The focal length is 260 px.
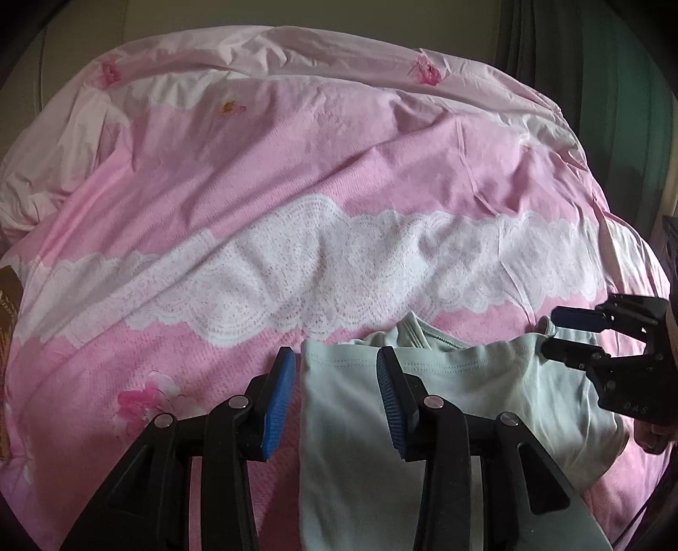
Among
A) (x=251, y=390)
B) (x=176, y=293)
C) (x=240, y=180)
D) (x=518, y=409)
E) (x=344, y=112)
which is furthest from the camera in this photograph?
(x=344, y=112)

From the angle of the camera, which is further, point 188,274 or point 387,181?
point 387,181

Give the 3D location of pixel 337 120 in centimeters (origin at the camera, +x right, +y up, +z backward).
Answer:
(0.2, 23.0, -30.5)

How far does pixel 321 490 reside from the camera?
0.105m

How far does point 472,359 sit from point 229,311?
19.5 cm

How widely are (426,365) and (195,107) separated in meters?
0.459

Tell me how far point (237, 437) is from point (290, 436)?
86 millimetres

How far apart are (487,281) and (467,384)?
13.0 centimetres

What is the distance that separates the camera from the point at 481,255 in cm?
25.6

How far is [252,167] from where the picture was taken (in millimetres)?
273

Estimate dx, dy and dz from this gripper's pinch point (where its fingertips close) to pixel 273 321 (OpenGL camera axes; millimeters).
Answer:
(-50, 8, -74)

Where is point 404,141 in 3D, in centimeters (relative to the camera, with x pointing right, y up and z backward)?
(9.3, 19.7, -30.2)

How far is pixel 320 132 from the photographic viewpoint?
0.989 ft

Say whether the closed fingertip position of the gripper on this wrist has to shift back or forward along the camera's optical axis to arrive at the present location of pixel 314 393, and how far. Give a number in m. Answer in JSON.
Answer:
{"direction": "forward", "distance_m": 0.020}

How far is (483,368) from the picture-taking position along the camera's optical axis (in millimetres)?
171

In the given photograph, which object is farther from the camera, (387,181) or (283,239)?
(387,181)

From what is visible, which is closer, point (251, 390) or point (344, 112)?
point (251, 390)

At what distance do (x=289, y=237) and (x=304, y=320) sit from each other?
0.076 metres

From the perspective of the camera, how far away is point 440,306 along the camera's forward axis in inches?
8.86

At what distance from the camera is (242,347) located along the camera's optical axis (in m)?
0.185

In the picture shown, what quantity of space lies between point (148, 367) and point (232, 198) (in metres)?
0.198

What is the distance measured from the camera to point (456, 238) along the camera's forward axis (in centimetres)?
25.4

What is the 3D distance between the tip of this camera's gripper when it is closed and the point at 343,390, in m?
0.038

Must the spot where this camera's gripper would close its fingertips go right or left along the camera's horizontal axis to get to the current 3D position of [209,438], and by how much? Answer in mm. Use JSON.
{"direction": "left", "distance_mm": 36}

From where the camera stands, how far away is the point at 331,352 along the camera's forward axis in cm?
17.6

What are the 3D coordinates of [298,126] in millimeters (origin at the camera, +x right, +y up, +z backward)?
(-47, 208, -288)

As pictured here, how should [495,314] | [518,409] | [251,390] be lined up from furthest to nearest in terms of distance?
[495,314] > [518,409] > [251,390]
